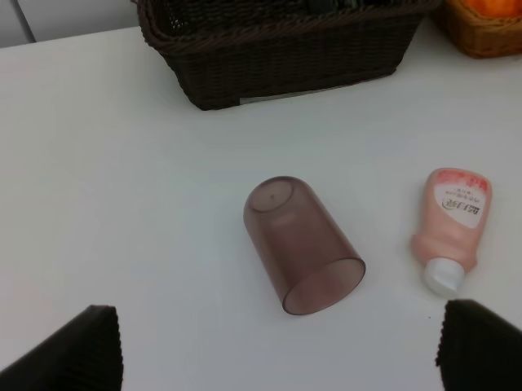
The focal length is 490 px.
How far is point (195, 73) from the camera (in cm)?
45.3
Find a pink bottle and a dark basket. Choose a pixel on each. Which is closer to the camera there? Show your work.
Pink bottle: pixel (457, 195), depth ≈ 37.5 cm
Dark basket: pixel (231, 50), depth ≈ 43.8 cm
Depths: 37.5 < 43.8
Closer: pink bottle
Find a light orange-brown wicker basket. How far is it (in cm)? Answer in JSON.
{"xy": [484, 37], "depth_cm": 48.8}
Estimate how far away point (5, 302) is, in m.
0.37
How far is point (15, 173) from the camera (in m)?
0.46
